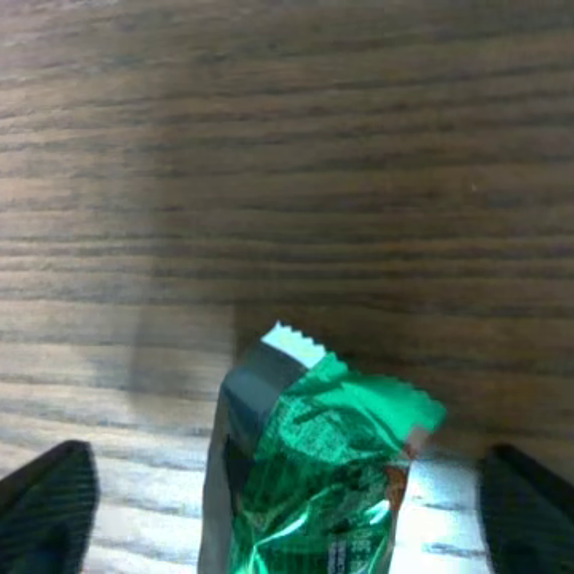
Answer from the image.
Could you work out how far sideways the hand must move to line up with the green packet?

0.007 m right

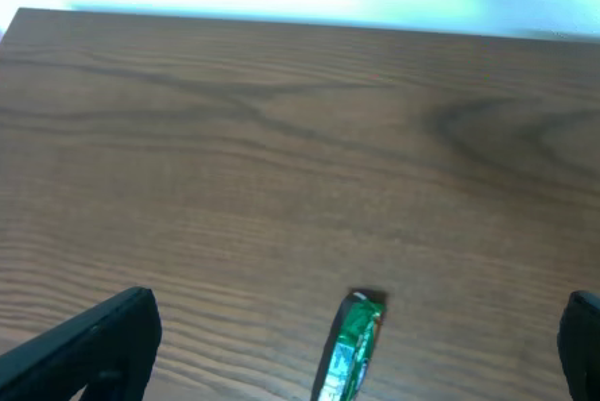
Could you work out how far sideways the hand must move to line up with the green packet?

0.003 m left

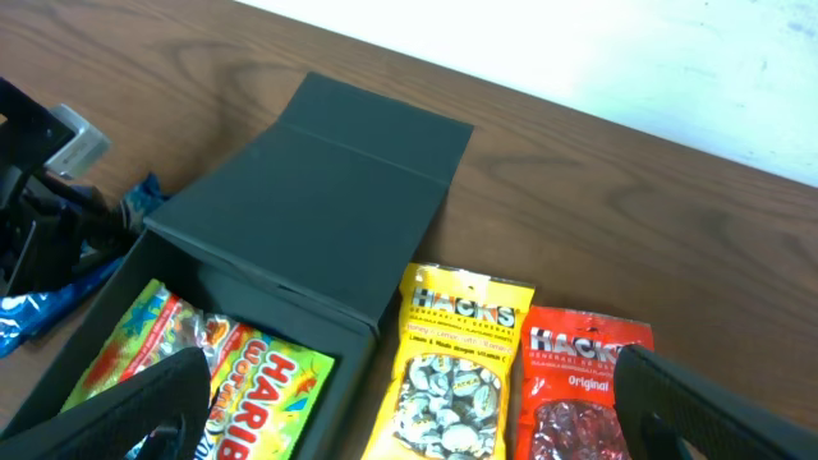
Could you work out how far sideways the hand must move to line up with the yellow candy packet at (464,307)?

0.049 m right

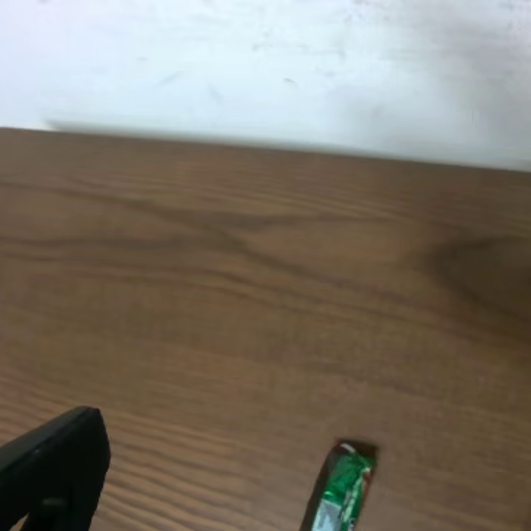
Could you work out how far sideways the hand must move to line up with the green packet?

0.012 m right

